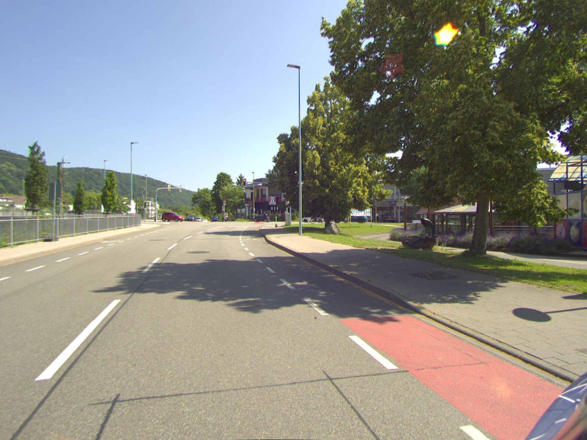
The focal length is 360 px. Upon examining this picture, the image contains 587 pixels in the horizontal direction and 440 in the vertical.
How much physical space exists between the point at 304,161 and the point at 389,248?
15.0 meters

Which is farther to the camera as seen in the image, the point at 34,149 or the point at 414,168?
the point at 34,149

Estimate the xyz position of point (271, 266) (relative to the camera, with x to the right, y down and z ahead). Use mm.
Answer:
(-623, 1264, 10261)

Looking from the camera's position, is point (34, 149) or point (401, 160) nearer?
point (401, 160)

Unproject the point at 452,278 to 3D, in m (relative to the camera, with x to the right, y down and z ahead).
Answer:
(3.21, 1.14, 7.54)

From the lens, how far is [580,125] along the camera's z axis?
10.5 metres

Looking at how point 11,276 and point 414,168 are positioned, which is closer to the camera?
point 11,276

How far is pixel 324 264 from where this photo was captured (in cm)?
1042

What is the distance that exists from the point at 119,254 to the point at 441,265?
1071 centimetres

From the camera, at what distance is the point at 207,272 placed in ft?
29.4

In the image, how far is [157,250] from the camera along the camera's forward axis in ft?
47.0

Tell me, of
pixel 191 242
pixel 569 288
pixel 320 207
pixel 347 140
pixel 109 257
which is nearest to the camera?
pixel 569 288

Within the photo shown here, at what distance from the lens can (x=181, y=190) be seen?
6273 cm

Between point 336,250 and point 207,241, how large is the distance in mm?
8008

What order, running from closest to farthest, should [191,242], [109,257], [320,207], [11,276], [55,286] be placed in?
1. [55,286]
2. [11,276]
3. [109,257]
4. [191,242]
5. [320,207]

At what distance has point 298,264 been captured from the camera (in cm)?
1066

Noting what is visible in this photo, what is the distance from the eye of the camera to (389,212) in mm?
64875

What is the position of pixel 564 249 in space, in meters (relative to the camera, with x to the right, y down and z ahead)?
(11.31, 1.19, 15.79)

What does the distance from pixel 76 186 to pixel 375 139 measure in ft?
82.5

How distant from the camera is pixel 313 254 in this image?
40.3ft

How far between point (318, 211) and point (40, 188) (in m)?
19.4

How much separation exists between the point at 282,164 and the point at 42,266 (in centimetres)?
1925

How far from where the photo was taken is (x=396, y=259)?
10525 mm
